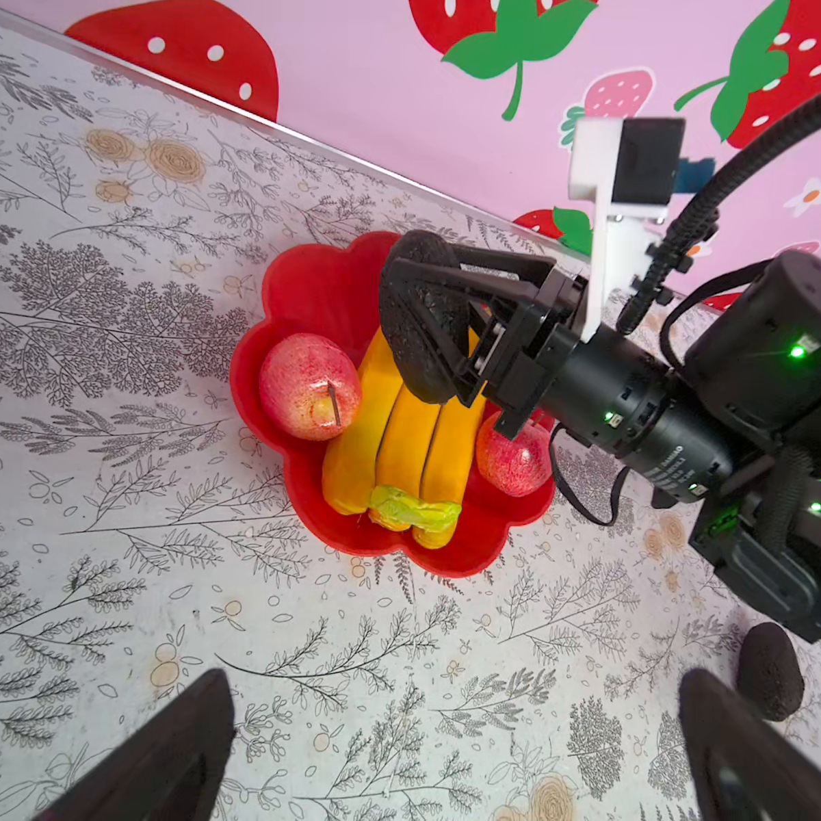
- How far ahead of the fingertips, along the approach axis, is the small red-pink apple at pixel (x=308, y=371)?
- 19.1 cm
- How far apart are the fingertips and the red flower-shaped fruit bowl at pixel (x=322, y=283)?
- 30.4 cm
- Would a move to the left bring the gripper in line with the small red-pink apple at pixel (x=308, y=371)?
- Yes
